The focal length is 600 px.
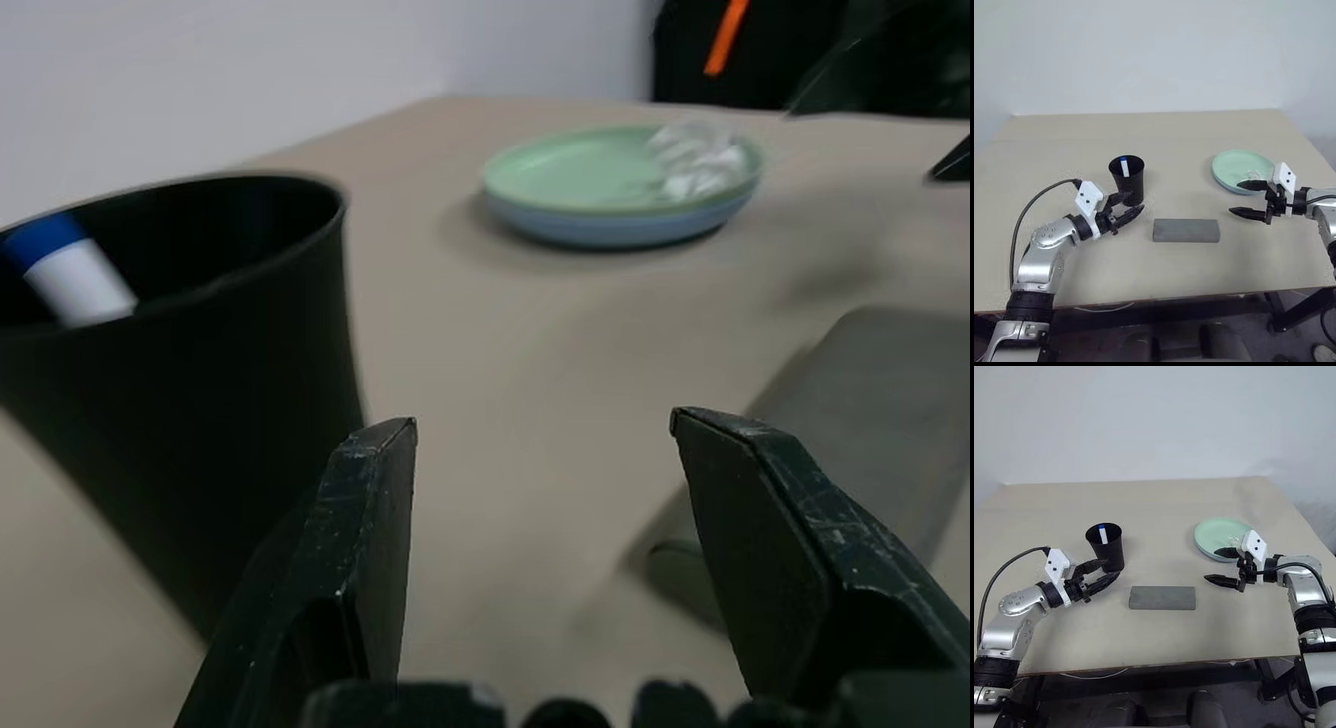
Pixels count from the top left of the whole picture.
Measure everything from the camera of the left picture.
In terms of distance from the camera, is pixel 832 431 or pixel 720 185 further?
pixel 720 185

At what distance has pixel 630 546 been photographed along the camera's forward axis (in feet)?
0.612

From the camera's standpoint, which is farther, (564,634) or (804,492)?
(564,634)

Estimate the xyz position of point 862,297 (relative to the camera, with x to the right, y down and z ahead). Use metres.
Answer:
(0.181, -0.032, 0.285)

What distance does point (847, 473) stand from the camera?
0.178 meters

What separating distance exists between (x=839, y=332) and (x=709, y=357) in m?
0.050

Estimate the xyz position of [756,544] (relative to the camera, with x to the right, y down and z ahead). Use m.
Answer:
(0.034, 0.022, 0.074)

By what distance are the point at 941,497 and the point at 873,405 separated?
39mm

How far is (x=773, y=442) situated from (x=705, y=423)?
1.5cm

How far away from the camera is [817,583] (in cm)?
6.2

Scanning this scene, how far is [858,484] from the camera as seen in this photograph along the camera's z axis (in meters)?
0.174

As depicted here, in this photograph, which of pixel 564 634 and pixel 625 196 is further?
pixel 625 196

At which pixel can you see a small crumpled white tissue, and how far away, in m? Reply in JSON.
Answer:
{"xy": [697, 152], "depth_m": 0.431}

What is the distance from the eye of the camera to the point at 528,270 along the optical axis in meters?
0.352

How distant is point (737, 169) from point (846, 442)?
0.272 meters

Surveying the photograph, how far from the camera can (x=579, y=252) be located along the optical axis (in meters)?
0.364

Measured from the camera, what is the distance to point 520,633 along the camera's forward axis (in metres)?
0.166

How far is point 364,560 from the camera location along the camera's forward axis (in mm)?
64
